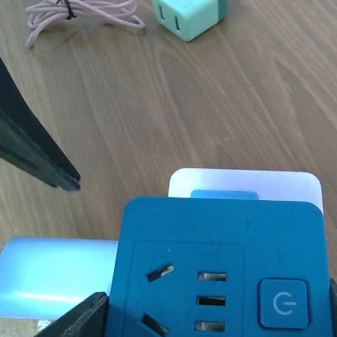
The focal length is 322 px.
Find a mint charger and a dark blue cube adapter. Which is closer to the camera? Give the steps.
Mint charger: pixel (190, 18), depth ≈ 23.0 cm
Dark blue cube adapter: pixel (222, 287), depth ≈ 8.5 cm
Compare the depths: 8.5 < 23.0
Closer to the camera: dark blue cube adapter
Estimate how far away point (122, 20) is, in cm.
23.9
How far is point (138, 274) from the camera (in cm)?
8.7
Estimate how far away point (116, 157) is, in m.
0.206
